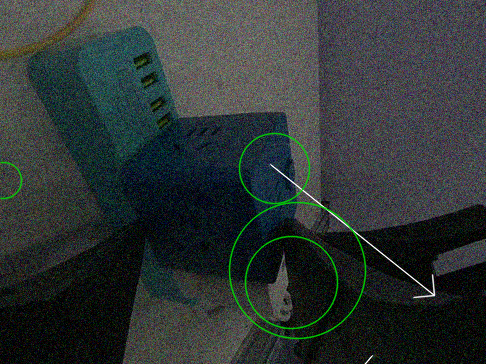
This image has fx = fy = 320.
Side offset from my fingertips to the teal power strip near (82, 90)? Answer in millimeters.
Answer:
Left 50 mm
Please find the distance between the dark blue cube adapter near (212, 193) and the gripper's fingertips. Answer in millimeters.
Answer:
37 mm
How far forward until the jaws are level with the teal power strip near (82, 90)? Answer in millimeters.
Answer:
25 mm
